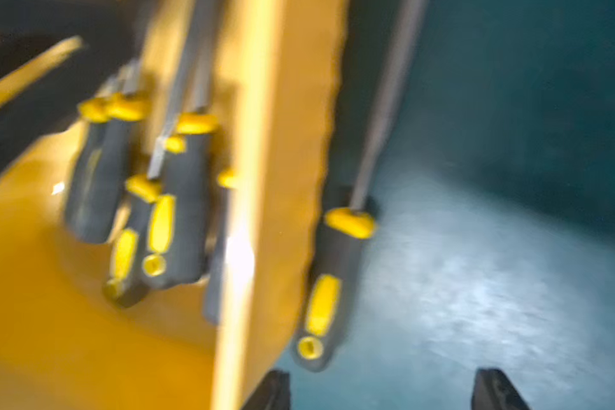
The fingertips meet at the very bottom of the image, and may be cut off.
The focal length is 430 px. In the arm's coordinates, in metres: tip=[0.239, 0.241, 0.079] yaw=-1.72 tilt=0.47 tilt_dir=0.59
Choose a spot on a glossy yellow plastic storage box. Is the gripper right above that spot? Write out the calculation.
Glossy yellow plastic storage box: at (103, 389)
Going straight down, the gripper lands at: (424, 285)
Gap right in the picture ≈ -0.112 m
Gap up in the picture ≈ -0.037 m
Picture right, in the arm's axes = (cos(yaw), sin(yaw)) = (cos(-1.72), sin(-1.72)) = (-0.149, -0.989)
Picture up, in the arm's axes = (-sin(yaw), cos(yaw)) = (0.989, -0.149)
Move = gap right * picture right + gap up * picture up = -0.112 * (-0.149, -0.989) + (-0.037) * (0.989, -0.149) = (-0.020, 0.116) m
Goal = tip + move = (0.239, 0.241) + (-0.020, 0.116) = (0.219, 0.357) m
Length of the move = sqrt((-0.020)^2 + 0.116^2) = 0.118 m
Lined up (within 0.02 m)? 0.118 >= 0.02, so no
